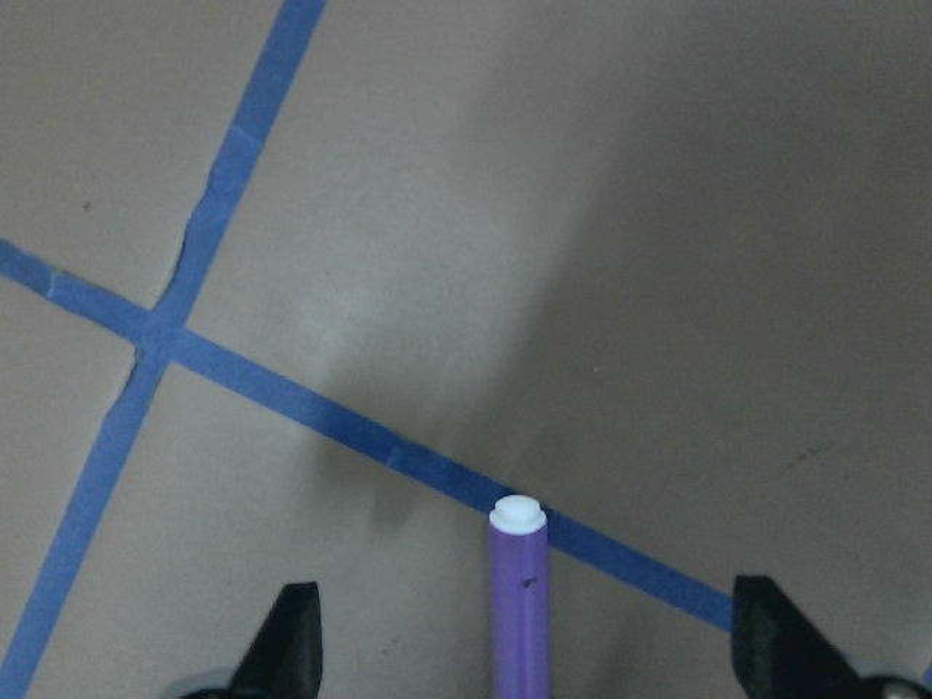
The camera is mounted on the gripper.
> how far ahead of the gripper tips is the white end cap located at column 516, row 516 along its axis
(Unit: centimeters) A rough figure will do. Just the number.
2
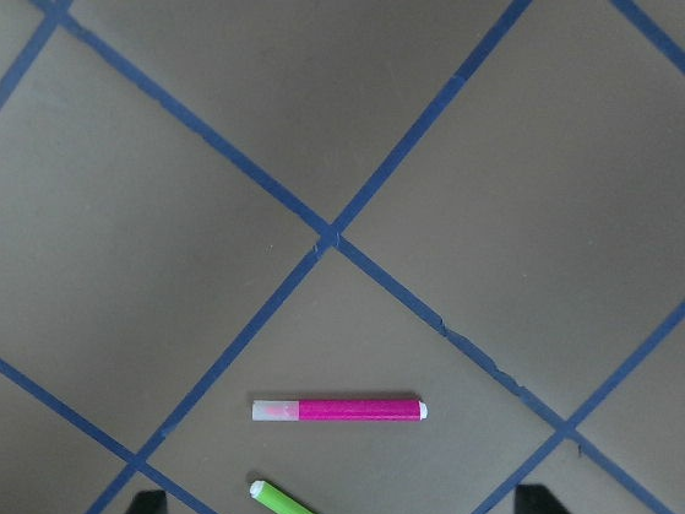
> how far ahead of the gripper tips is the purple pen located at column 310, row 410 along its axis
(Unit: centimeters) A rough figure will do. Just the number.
26
